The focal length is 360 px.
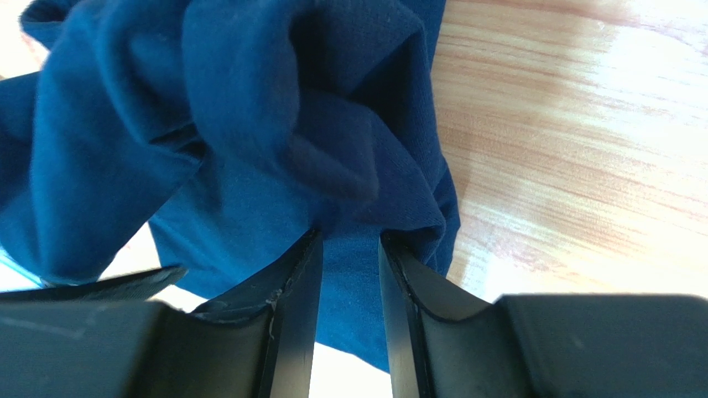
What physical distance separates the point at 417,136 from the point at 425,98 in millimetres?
12

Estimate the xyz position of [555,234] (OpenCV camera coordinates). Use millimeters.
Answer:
(83, 15, 142)

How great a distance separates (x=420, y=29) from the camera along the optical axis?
102mm

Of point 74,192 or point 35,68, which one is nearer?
point 74,192

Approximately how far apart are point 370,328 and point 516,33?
14.0cm

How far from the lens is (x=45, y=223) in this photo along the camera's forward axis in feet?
0.414

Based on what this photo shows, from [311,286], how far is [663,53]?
0.123 metres

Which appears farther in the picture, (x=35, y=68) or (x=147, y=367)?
(x=35, y=68)

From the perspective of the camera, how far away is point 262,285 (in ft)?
0.291

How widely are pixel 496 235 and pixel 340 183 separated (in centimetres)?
8.5

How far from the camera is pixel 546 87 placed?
118mm

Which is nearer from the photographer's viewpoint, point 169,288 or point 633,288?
point 633,288

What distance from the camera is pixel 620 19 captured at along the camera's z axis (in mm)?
101

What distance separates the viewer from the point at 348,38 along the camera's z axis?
0.322 feet

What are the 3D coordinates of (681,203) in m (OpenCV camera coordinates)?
(0.111, 0.002, 0.118)

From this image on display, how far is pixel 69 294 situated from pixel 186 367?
0.125 m

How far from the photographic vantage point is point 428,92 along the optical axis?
0.113 meters

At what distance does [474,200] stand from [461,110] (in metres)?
0.039

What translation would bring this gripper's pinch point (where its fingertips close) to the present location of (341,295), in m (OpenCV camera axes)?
(-0.003, 0.030, 0.022)

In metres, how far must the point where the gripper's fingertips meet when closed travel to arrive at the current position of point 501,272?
0.073

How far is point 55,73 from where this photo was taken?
0.110 metres

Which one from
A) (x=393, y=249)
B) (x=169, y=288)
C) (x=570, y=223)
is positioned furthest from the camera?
(x=169, y=288)

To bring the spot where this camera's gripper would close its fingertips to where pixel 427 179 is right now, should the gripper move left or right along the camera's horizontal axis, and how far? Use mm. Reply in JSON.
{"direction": "right", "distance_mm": 28}

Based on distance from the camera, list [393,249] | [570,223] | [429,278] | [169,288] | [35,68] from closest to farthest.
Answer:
[429,278], [393,249], [570,223], [35,68], [169,288]

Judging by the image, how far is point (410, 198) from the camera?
0.118 metres

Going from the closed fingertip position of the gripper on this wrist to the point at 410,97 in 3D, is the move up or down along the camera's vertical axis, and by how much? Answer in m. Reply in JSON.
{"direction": "up", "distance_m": 0.049}

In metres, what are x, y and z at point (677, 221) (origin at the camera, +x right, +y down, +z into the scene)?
(0.112, 0.008, 0.121)
